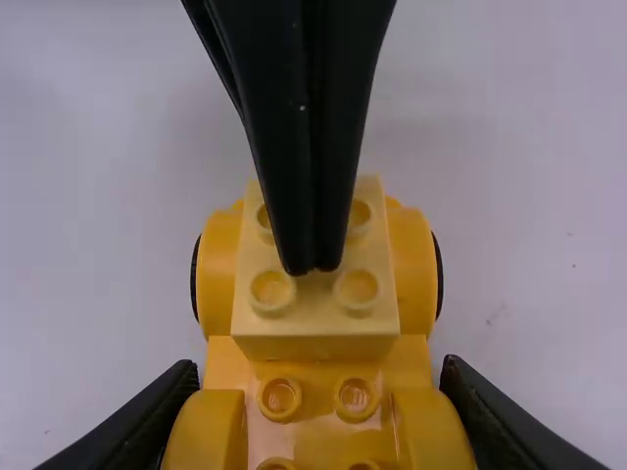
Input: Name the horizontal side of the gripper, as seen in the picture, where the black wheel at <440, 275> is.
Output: right
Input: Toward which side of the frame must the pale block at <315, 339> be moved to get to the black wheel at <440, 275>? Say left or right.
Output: right
